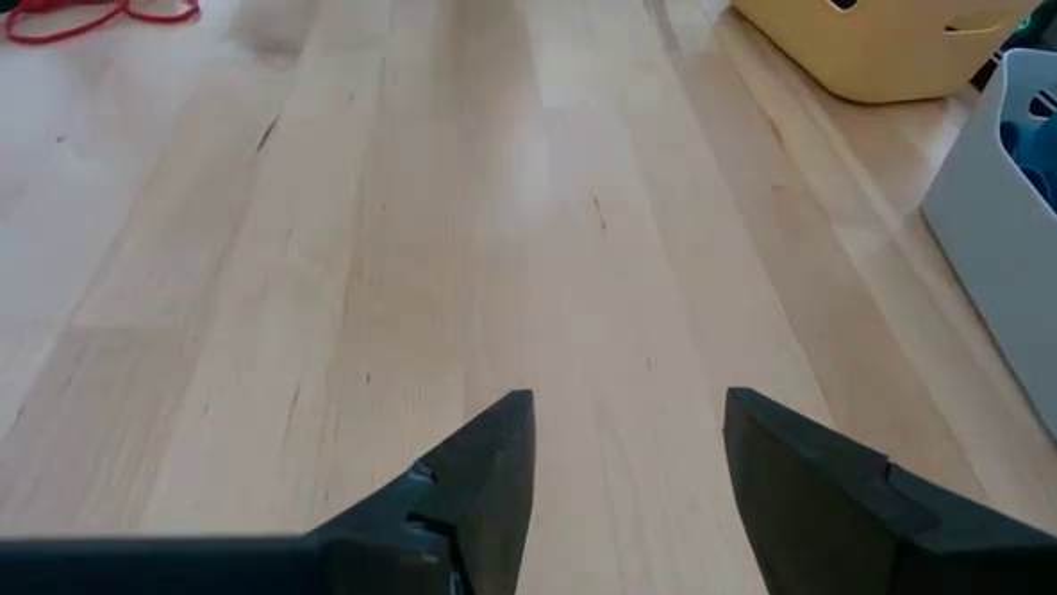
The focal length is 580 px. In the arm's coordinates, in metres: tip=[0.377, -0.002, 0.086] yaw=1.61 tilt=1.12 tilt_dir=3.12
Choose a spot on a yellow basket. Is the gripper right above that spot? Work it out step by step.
Yellow basket: pixel (895, 43)
Where the gripper would land: (573, 587)
Gap right in the image: about 0.190 m
Gap up in the image: about 0.305 m
Image right, in the arm's axes = (cos(yaw), sin(yaw)) = (cos(1.61), sin(1.61)) = (-0.039, 0.999)
Image up, in the arm's axes = (-sin(yaw), cos(yaw)) = (-0.999, -0.039)
Move = gap right * image right + gap up * image up = 0.190 * (-0.039, 0.999) + 0.305 * (-0.999, -0.039) = (-0.312, 0.178) m
New position = tip + move = (0.377, -0.002) + (-0.312, 0.178) = (0.065, 0.176) m
Distance to move = sqrt((-0.312)^2 + 0.178^2) = 0.359 m
Lined up (within 0.02 m)? 0.359 >= 0.02, so no
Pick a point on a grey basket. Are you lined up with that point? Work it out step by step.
Grey basket: pixel (1056, 251)
Where the gripper would land: (573, 587)
Gap right in the image: about 0.186 m
Gap up in the image: about 0.117 m
Image right, in the arm's axes = (cos(yaw), sin(yaw)) = (cos(1.61), sin(1.61)) = (-0.039, 0.999)
Image up, in the arm's axes = (-sin(yaw), cos(yaw)) = (-0.999, -0.039)
Move = gap right * image right + gap up * image up = 0.186 * (-0.039, 0.999) + 0.117 * (-0.999, -0.039) = (-0.124, 0.181) m
New position = tip + move = (0.377, -0.002) + (-0.124, 0.181) = (0.253, 0.179) m
Distance to move = sqrt((-0.124)^2 + 0.181^2) = 0.219 m
Lined up (within 0.02 m)? 0.219 >= 0.02, so no
